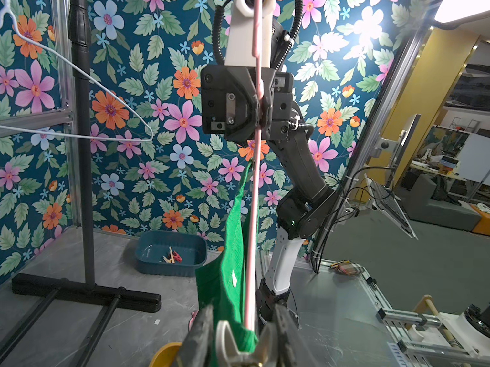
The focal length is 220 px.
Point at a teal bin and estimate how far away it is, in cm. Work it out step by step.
Pixel: (156, 240)
Endpoints: (135, 251), (206, 256)
Size in pixels = sqrt((206 - 135)^2 + (256 - 251)^2) = 71 px
Actual size ≈ 25.7 cm
Depth = focal length * actual size / size in pixels = 220 * 25.7 / 71 = 79.6 cm
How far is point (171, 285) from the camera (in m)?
0.74
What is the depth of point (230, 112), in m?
0.22
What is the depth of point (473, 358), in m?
0.76
